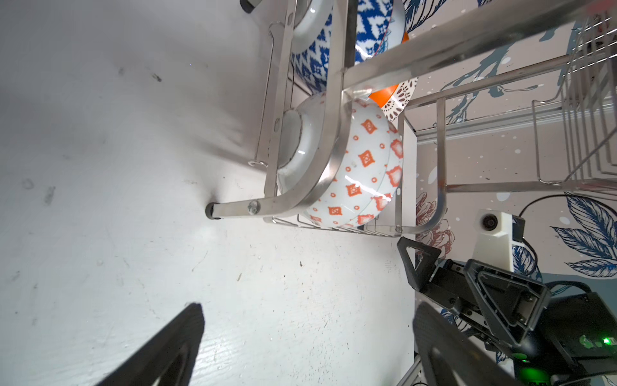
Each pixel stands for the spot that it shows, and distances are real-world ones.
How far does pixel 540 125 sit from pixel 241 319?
36.19 inches

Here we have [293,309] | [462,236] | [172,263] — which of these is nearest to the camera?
[172,263]

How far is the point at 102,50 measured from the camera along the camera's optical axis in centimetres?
15.8

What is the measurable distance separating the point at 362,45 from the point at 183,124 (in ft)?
0.557

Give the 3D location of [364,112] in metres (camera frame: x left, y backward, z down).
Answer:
(-0.041, -0.159, -0.052)

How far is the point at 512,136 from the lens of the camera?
26.78 inches

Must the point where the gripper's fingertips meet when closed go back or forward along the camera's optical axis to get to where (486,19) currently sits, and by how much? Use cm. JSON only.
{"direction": "back", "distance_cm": 1.7}

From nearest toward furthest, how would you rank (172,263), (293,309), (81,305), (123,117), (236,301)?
(81,305) → (123,117) → (172,263) → (236,301) → (293,309)

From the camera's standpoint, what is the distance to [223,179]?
0.225 metres

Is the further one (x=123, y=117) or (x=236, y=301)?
(x=236, y=301)

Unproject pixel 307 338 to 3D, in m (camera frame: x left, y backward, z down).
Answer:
(0.001, -0.313, 0.203)

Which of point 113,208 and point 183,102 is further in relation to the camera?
point 183,102

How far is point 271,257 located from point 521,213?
76.0 centimetres

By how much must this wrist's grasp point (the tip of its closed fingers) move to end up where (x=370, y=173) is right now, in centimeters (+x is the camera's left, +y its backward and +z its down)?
(-4.6, -6.2, -6.1)

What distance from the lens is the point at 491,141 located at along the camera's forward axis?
2.340 feet

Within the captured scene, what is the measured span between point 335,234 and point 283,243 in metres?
0.121

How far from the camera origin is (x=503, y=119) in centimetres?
68.6

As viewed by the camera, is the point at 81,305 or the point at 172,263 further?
the point at 172,263

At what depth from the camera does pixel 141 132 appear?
6.86 inches

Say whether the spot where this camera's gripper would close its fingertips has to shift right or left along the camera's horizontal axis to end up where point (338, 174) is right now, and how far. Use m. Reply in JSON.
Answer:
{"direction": "right", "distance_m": 0.022}

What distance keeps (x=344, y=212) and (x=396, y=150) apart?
0.064 m

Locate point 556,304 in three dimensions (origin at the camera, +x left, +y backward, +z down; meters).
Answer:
(-0.298, -0.259, 0.130)

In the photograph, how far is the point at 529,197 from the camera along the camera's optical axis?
628 millimetres

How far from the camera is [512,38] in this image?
0.253ft

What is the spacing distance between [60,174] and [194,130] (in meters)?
0.094

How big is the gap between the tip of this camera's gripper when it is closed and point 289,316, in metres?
0.223

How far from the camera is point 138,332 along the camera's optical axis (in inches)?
6.61
